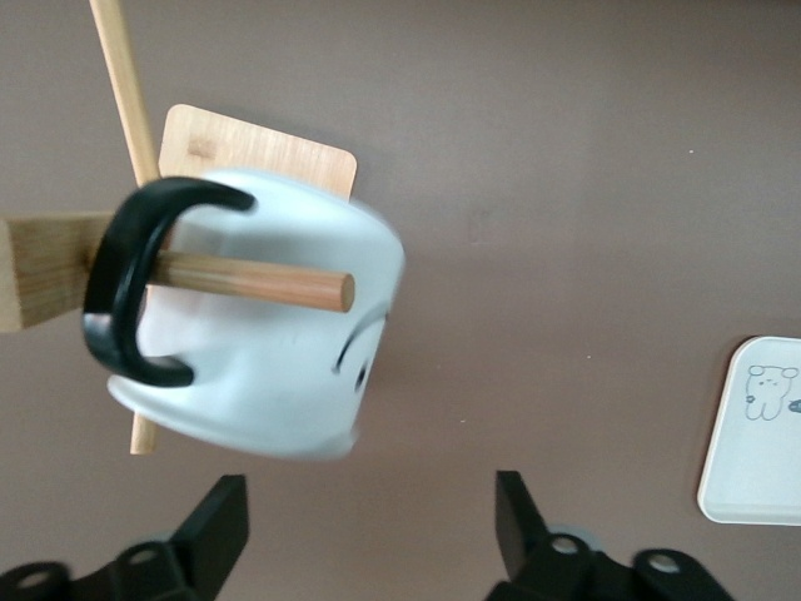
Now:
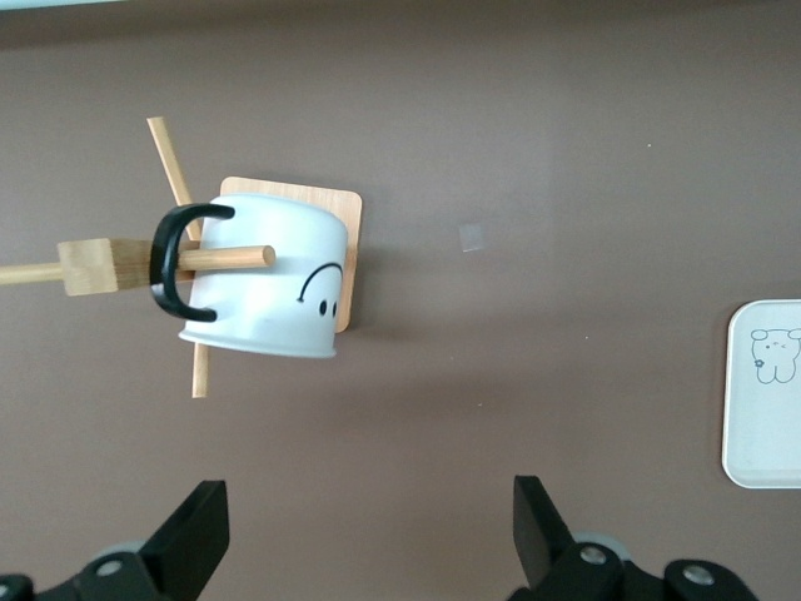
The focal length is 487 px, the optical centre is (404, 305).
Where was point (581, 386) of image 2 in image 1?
[575, 409]
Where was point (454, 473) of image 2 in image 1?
[424, 496]
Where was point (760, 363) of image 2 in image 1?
[751, 399]
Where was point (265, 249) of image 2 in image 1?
[345, 284]
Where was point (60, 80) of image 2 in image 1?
out of view
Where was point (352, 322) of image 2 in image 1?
hidden
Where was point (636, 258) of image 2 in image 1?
[655, 276]
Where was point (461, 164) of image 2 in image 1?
[483, 138]
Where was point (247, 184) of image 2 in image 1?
[205, 118]
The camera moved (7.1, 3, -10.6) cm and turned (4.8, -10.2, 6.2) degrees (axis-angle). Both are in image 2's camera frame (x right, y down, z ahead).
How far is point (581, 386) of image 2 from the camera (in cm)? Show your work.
Same point in image 1: (575, 409)
Lens distortion: small
With the camera's turn undone = (575, 409) rotated by (-4.8, 10.2, -6.2) degrees = (699, 437)
Disparity in x = 699 - 581 = 118 px
Pixels from centre = 699 - 404 = 295 px
Depth = (focal length * move right - pixels from centre * move ahead) / disparity = (487 * 7.1 - 295 * (-10.6)) / 118 = (3457.7 - (-3127)) / 118 = 6584.7 / 118 = 55.8 cm
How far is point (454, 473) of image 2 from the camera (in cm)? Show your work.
Same point in image 1: (424, 496)
Lens distortion: small
With the camera's turn undone = (424, 496) rotated by (-4.8, 10.2, -6.2) degrees = (539, 543)
Disparity in x = 539 - 454 = 85 px
Pixels from centre = 539 - 404 = 135 px
Depth = (focal length * move right - pixels from centre * move ahead) / disparity = (487 * 7.1 - 135 * (-10.6)) / 85 = (3457.7 - (-1431)) / 85 = 4888.7 / 85 = 57.5 cm
